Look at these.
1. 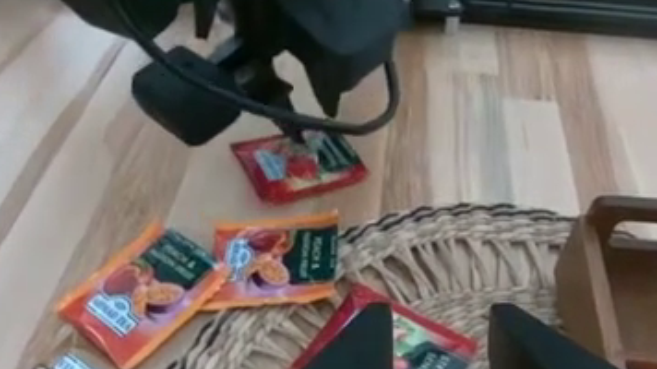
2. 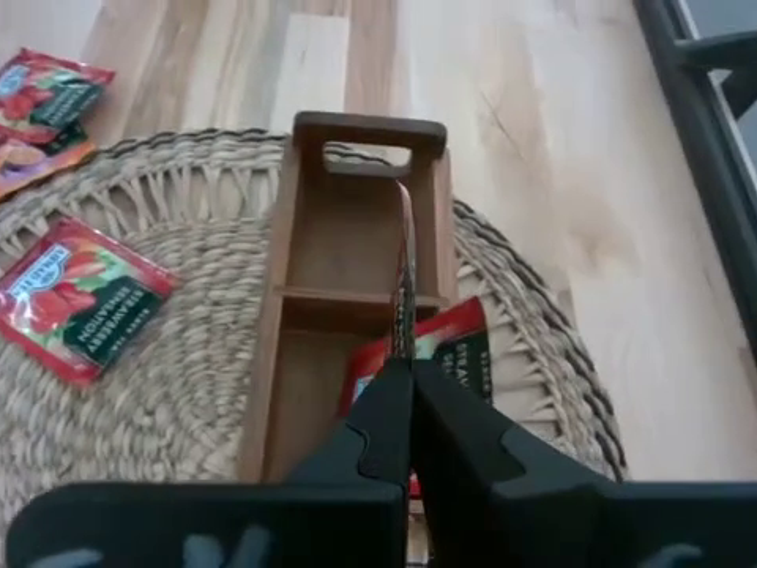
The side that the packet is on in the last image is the left.
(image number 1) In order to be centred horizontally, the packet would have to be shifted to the right.
